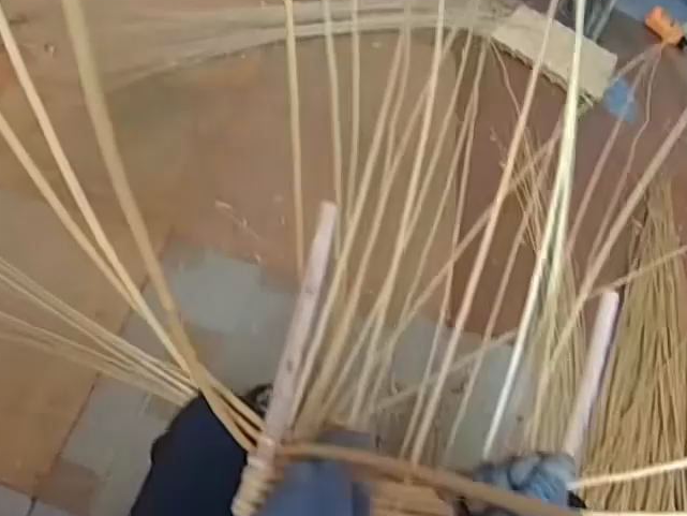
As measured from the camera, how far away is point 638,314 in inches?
59.16

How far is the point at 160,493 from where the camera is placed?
49.7 cm

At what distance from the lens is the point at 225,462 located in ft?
1.59

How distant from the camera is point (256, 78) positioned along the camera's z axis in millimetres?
1803

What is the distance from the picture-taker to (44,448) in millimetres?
929
